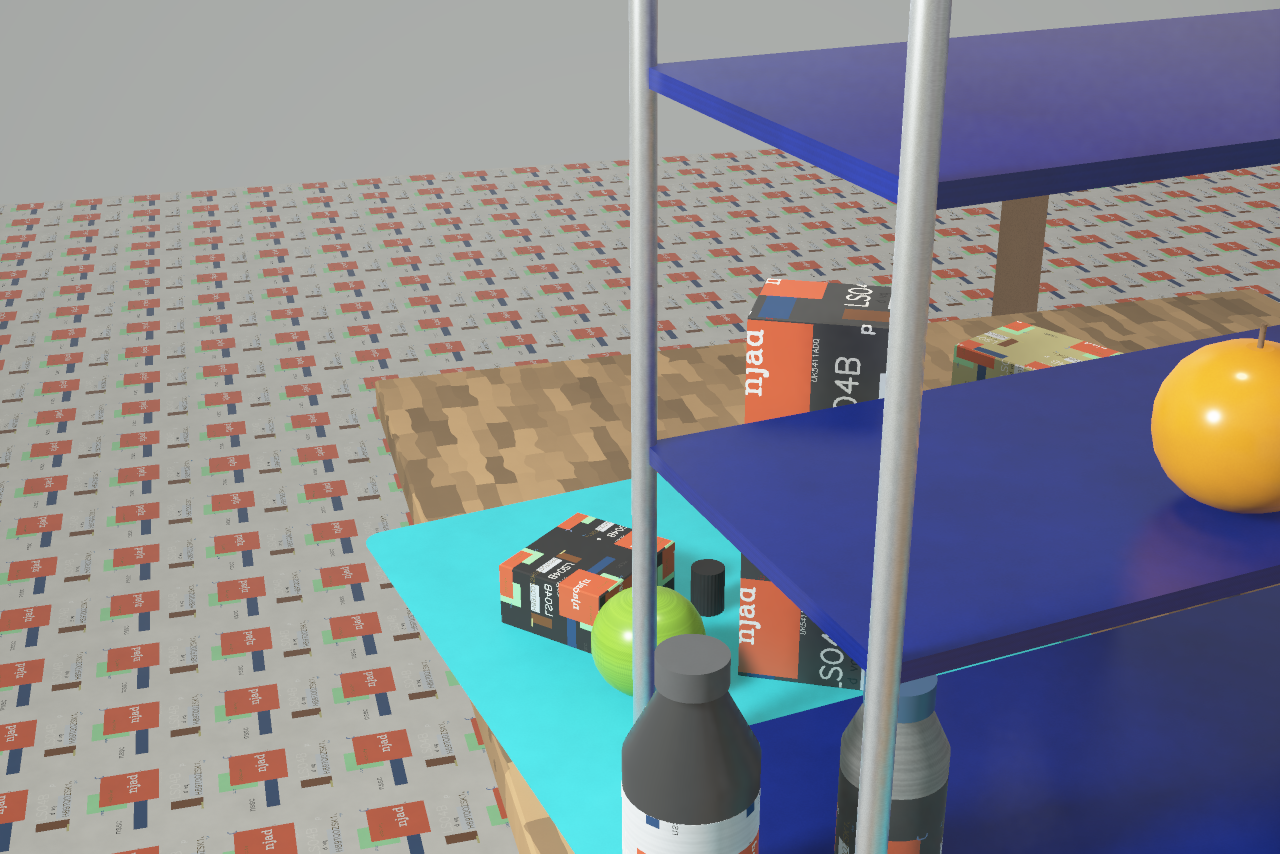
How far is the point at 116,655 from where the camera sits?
250.2 cm

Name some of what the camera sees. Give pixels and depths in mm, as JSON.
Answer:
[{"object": "bottle", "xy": [691, 759], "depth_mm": 604}, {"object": "box", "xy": [573, 578], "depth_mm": 888}]

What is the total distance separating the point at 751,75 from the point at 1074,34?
0.178 m

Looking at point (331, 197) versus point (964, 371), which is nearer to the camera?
point (964, 371)

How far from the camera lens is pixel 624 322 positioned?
3910mm

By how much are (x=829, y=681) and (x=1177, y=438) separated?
285 mm

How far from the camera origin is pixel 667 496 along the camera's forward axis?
1.072 metres

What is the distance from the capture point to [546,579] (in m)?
0.888

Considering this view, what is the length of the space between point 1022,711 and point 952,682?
1.65 inches

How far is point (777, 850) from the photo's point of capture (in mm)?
718

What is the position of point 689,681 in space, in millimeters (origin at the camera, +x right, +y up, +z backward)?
(19, -98, -598)

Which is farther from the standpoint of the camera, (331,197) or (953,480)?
(331,197)

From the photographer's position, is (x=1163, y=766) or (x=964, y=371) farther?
(x=964, y=371)

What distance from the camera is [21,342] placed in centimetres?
379.5

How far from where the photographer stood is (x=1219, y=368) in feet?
2.053

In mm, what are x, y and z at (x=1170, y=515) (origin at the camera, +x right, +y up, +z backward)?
(220, -37, -649)

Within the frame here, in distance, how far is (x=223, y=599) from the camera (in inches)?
104.84

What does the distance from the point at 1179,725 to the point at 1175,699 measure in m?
0.024
